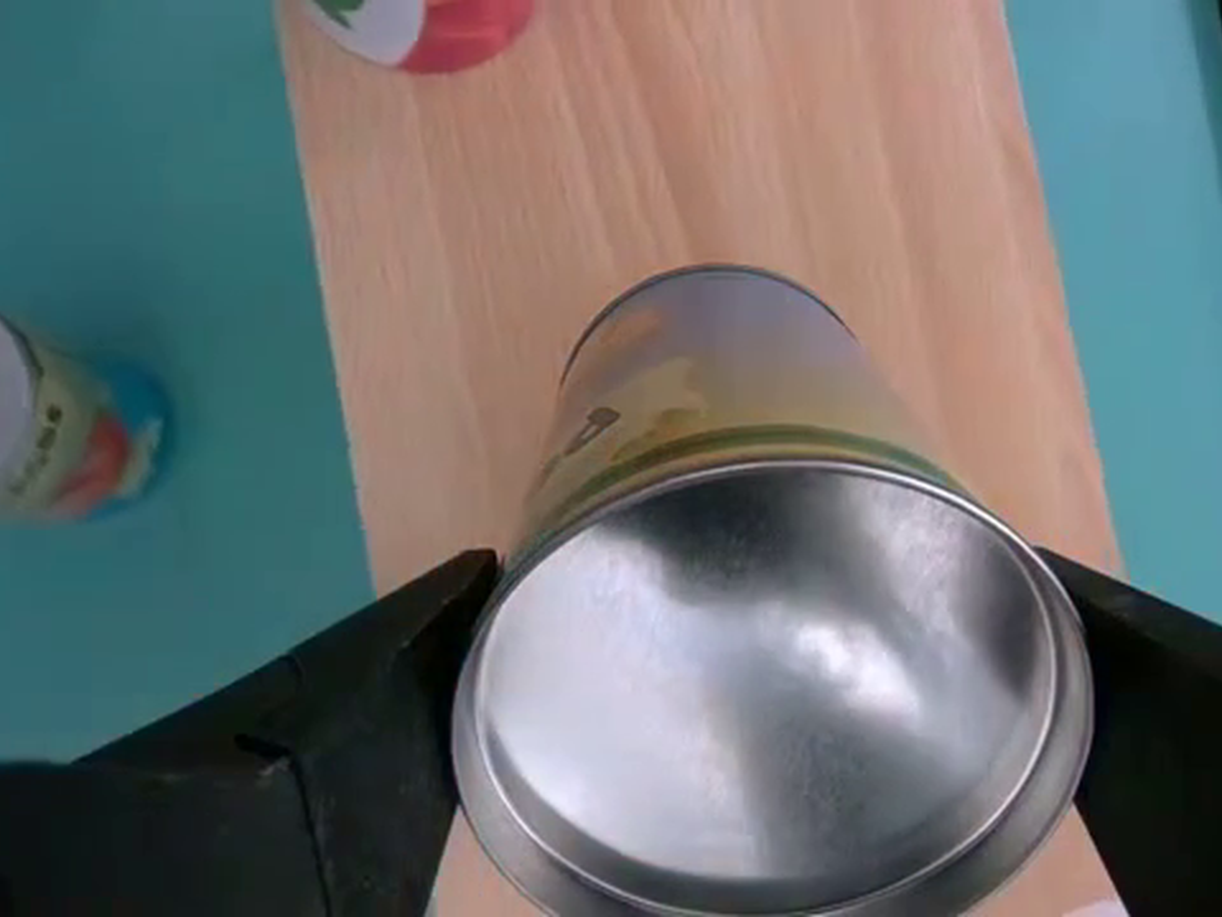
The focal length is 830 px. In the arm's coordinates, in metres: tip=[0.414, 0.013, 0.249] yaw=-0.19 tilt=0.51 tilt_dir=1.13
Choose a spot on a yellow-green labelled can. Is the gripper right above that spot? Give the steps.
Yellow-green labelled can: pixel (729, 406)
Spot straight below the gripper: (777, 595)
Error right in the image ≈ -0.010 m
Error up in the image ≈ 0.020 m
Image right, in the arm's axes = (cos(yaw), sin(yaw)) = (cos(-0.19), sin(-0.19)) = (0.982, -0.189)
Image up, in the arm's axes = (-sin(yaw), cos(yaw)) = (0.189, 0.982)
Move = error right × image right + error up × image up = -0.010 × (0.982, -0.189) + 0.020 × (0.189, 0.982) = (-0.006, 0.022) m
Goal = tip + move = (0.414, 0.013) + (-0.006, 0.022) = (0.408, 0.035) m
Length of the move = √((-0.006)² + 0.022²) = 0.023 m
Lined up (within 0.02 m)? 0.023 ≥ 0.02, so no
